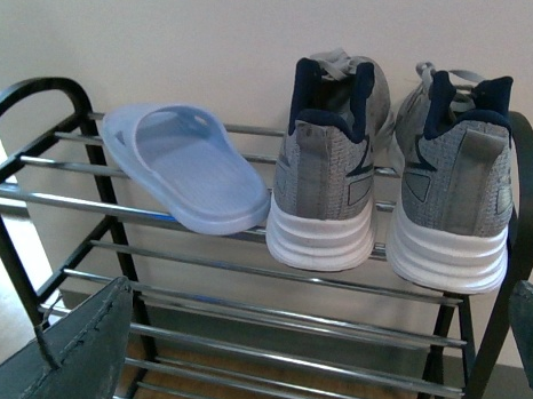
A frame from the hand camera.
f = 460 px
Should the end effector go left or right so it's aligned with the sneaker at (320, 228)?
right
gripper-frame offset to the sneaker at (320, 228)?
16 mm to the right, 108 mm down, 181 mm forward
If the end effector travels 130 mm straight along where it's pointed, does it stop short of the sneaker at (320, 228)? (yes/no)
yes
